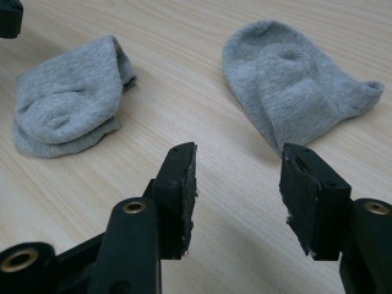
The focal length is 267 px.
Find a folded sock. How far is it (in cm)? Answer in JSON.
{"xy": [65, 97], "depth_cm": 17.1}
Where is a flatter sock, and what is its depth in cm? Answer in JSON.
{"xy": [291, 78], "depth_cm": 14.6}
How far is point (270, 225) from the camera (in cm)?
13.6
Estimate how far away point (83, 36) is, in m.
0.244
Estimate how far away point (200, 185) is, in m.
0.151
